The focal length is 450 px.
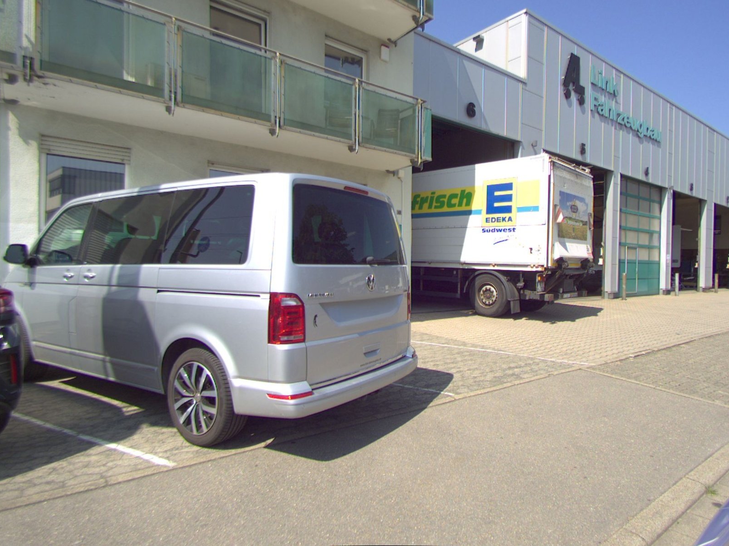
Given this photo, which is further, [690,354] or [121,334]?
[690,354]

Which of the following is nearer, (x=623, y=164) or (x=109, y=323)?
(x=109, y=323)

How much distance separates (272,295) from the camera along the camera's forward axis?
293cm

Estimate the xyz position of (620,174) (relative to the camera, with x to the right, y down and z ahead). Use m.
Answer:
(9.83, -3.61, 16.82)

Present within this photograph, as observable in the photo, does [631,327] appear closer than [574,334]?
No

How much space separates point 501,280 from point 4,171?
9.13 meters

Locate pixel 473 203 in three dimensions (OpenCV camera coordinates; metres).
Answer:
(2.67, -1.64, 10.91)

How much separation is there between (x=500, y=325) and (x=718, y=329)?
198 inches

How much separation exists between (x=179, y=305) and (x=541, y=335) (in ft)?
22.7

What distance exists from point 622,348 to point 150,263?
710 cm

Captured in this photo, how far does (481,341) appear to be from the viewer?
781cm

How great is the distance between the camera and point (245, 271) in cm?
301

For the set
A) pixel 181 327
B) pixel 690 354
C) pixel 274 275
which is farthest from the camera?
pixel 690 354

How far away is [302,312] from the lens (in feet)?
9.68

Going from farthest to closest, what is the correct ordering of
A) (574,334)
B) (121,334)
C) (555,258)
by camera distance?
(555,258), (574,334), (121,334)

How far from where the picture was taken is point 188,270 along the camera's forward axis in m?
3.36

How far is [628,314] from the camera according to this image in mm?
12003

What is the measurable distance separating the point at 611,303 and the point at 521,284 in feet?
15.0

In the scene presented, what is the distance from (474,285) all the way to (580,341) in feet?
11.3

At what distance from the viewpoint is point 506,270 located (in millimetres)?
10597

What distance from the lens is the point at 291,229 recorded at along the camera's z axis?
2990 mm

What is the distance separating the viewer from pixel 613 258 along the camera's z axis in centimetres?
1664

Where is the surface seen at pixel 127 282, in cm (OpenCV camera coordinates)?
(-191, 7, 376)
